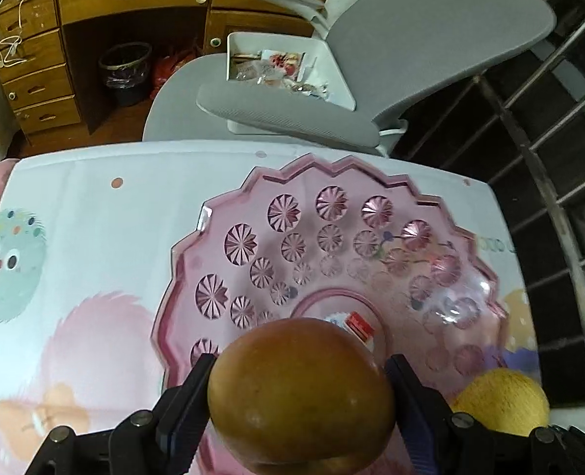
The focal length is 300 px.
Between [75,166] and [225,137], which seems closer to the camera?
[75,166]

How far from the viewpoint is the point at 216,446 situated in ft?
0.444

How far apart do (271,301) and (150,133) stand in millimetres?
498

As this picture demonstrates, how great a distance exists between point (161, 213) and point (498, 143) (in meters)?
0.620

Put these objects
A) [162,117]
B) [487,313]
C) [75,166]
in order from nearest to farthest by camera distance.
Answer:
[487,313] → [75,166] → [162,117]

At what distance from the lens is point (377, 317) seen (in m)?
0.257

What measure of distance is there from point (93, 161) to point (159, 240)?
129 millimetres

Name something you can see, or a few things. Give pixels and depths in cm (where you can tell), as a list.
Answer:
- brown round fruit (301, 399): 7.0 cm
- pear (504, 399): 10.9 cm
- cartoon-print tablecloth (70, 255): 21.6 cm
- wooden desk (104, 14)
- grey chair (350, 73): 56.4 cm
- pink cut-glass bowl (281, 225)

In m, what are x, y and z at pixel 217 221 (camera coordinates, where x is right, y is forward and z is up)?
(-0.050, 0.196, 0.011)

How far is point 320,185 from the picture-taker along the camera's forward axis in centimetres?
23.9

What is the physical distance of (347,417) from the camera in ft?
0.229

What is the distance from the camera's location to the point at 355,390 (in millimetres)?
75

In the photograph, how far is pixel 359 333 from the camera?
0.804 feet

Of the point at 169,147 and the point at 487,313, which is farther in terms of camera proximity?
the point at 169,147

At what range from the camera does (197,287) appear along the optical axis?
0.182 meters

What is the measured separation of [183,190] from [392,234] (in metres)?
0.196

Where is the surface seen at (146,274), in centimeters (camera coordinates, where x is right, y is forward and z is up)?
(-12.0, 22.8, -2.7)

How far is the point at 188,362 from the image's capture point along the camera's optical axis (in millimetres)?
158
